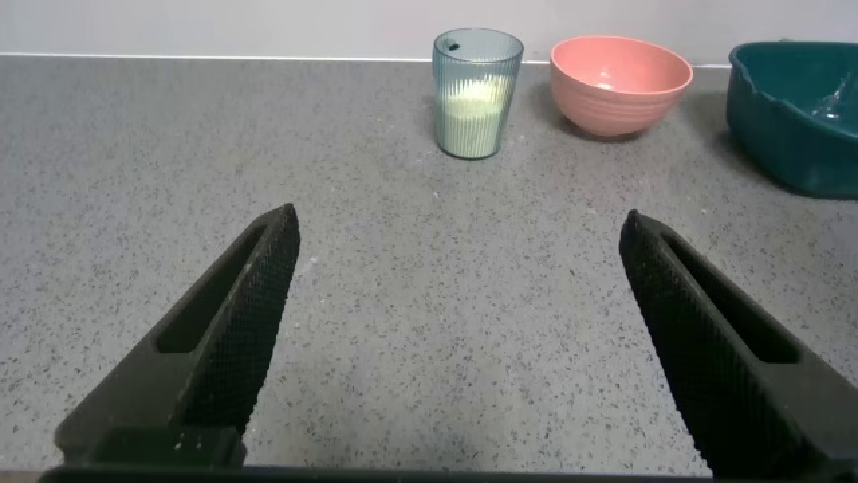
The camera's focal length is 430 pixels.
**If the pink bowl located at (621, 79) were shoved to the right across the picture, would it head toward the middle or the edge?**
the edge

**Starting from the middle of the photo, should the arm slide right or left to touch the pink bowl located at (621, 79)?**
right

